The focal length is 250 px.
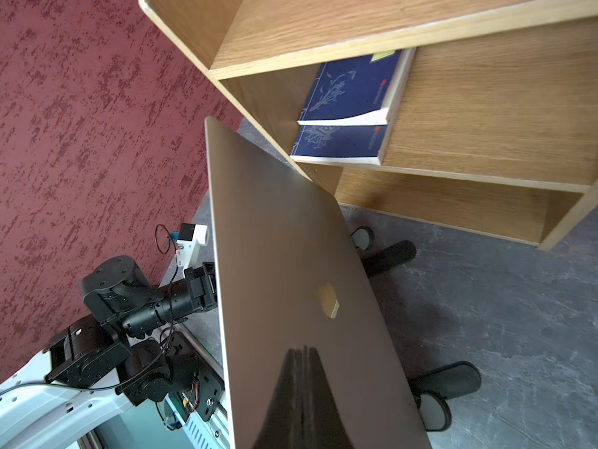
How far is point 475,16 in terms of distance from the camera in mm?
119

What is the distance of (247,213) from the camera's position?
188mm

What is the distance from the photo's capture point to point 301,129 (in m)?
0.36

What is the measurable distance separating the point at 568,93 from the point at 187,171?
0.78 meters

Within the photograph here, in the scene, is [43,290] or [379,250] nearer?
[379,250]

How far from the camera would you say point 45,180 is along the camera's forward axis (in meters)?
0.52

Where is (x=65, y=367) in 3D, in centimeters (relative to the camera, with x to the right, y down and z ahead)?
(-31.4, 17.9, 33.8)

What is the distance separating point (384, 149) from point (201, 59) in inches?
8.20

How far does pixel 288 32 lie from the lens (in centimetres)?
19.2

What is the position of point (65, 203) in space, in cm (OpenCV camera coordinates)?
(-51.8, -4.4, 55.3)

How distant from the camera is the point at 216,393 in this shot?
494mm

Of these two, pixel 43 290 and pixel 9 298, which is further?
pixel 43 290

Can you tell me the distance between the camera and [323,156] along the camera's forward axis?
0.32 metres

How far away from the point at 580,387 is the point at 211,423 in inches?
21.70

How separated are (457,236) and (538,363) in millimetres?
166

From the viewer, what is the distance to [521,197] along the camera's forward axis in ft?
1.11

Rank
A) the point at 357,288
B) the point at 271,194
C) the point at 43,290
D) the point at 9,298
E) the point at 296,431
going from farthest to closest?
1. the point at 43,290
2. the point at 9,298
3. the point at 357,288
4. the point at 271,194
5. the point at 296,431
